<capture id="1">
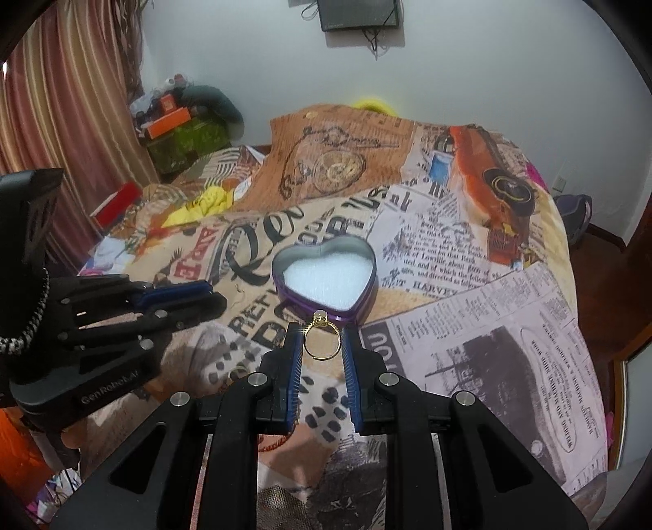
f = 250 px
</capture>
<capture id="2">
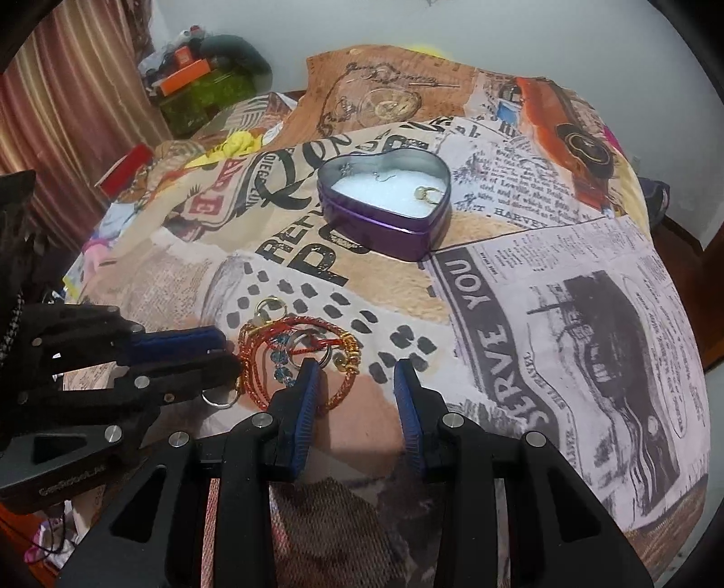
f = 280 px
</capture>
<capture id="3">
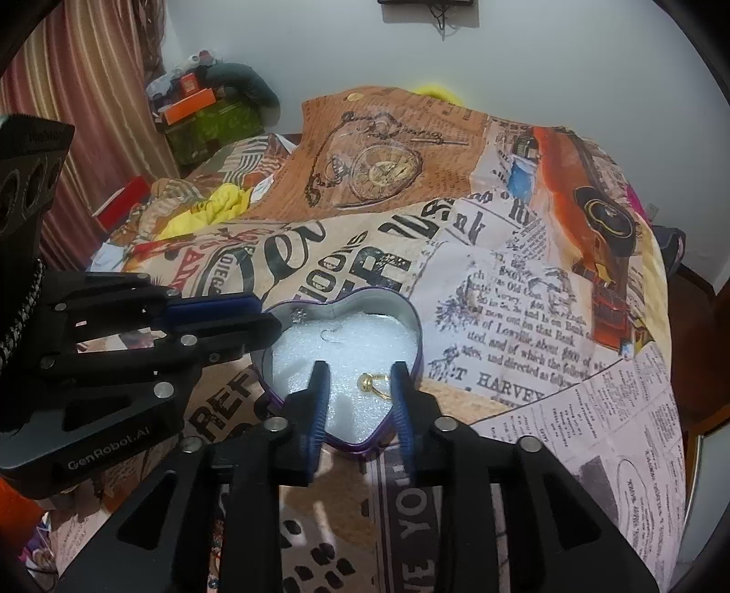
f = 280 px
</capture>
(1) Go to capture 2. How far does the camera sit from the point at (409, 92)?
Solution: The distance between the lens and the point at (409, 92) is 0.437 m.
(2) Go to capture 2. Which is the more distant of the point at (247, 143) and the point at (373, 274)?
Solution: Between the point at (247, 143) and the point at (373, 274), the object deeper in the scene is the point at (247, 143).
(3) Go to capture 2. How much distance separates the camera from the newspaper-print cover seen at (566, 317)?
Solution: The newspaper-print cover seen at (566, 317) appears at a camera distance of 0.131 m.
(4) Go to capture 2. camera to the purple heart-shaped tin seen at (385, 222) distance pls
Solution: The purple heart-shaped tin seen at (385, 222) lies at roughly 0.164 m from the camera.
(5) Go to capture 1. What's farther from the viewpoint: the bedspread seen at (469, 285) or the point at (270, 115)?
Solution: Of the bedspread seen at (469, 285) and the point at (270, 115), the one sitting further away is the point at (270, 115).
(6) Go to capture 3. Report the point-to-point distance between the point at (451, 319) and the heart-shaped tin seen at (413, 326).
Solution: A straight line from the point at (451, 319) to the heart-shaped tin seen at (413, 326) would be 0.041 m long.
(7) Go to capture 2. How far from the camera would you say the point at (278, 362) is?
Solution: The camera sees the point at (278, 362) at a depth of 0.131 m.
